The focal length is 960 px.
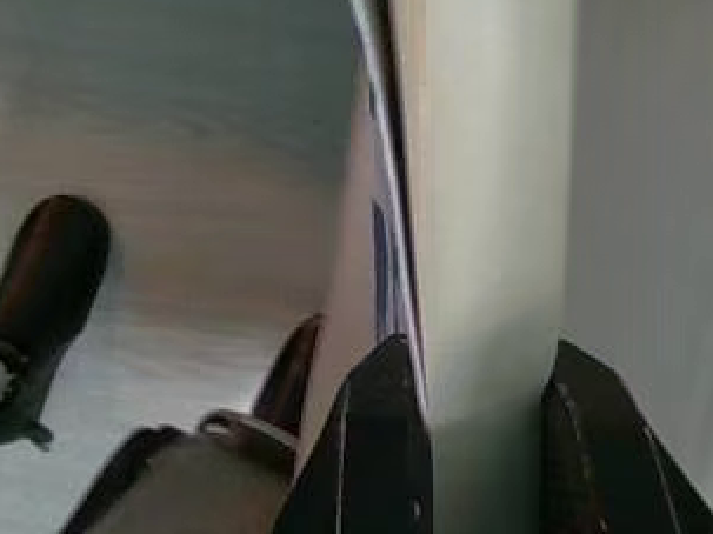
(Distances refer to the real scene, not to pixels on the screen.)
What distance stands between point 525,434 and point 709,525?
0.019m

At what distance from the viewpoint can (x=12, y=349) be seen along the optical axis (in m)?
0.631

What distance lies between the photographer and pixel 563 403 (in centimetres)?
8.4

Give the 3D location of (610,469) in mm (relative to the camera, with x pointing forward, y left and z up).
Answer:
(77, -21, -16)

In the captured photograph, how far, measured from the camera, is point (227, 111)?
2.101 ft

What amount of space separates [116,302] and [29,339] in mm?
65

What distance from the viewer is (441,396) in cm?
8.5

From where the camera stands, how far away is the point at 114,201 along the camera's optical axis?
66.0 centimetres

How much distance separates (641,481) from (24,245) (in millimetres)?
638

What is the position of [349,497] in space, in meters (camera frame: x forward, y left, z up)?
(0.076, 0.001, -0.018)

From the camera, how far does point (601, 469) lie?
0.077 m

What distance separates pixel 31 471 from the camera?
672 mm

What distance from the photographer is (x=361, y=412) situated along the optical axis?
0.083m

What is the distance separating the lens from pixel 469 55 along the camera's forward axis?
0.249 ft

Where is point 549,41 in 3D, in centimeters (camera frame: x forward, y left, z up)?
(7.7, -1.6, 1.8)
